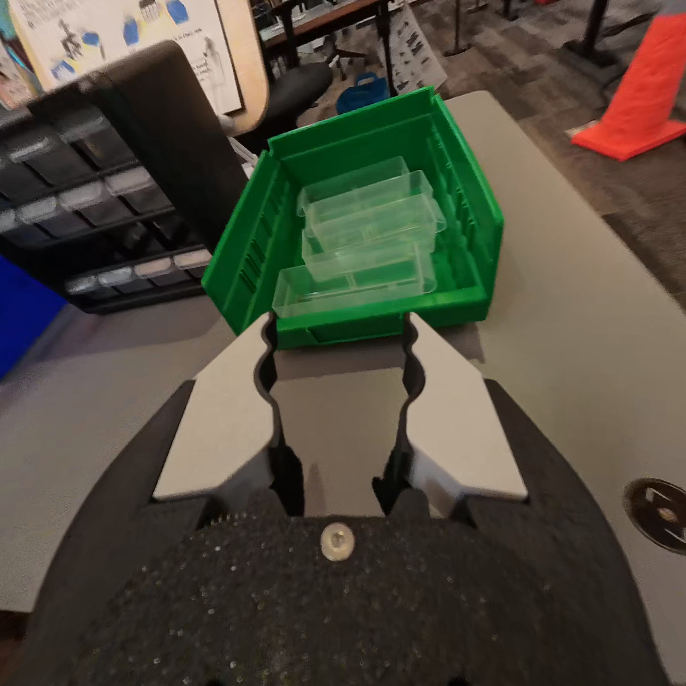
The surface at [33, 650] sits 4.2 cm from the camera.
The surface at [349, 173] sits 39.3 cm from the camera.
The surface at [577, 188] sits 123.0 cm from the camera.
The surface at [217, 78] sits 38.9 cm from the camera.
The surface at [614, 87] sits 161.1 cm from the camera.
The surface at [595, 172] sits 125.7 cm from the camera.
